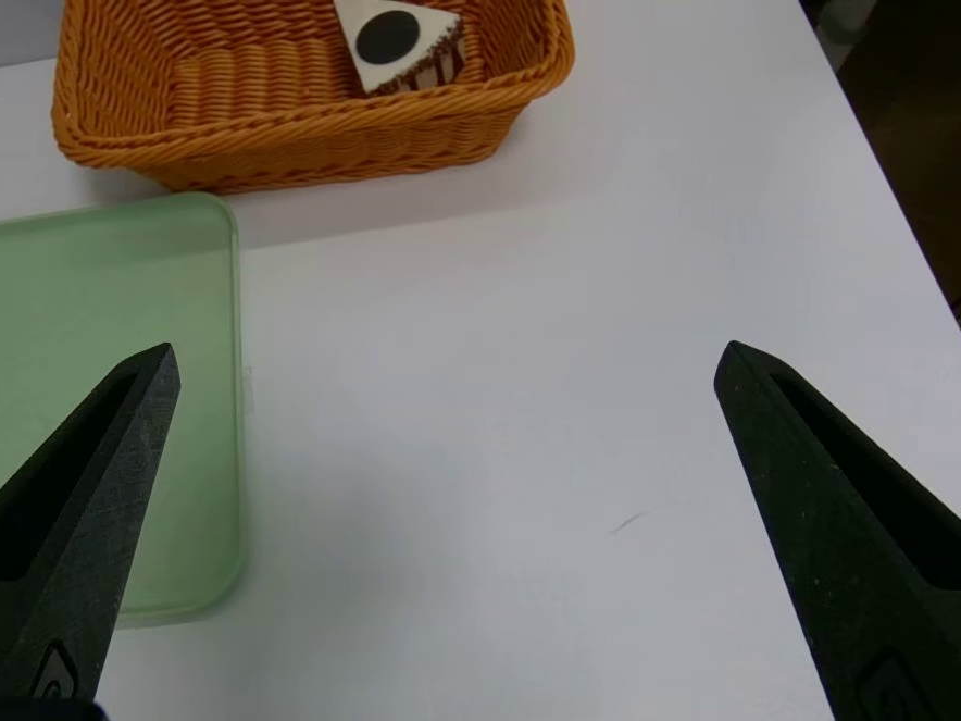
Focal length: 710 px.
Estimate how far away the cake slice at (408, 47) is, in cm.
43.8
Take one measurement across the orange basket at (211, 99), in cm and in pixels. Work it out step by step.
Real span ~ 27.8 cm
Edges: (54, 96), (538, 96)
Span in pixels = 538 - 54 = 484 px
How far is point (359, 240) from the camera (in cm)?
45.1
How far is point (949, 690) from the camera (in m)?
0.07
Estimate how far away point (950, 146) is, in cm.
132.6
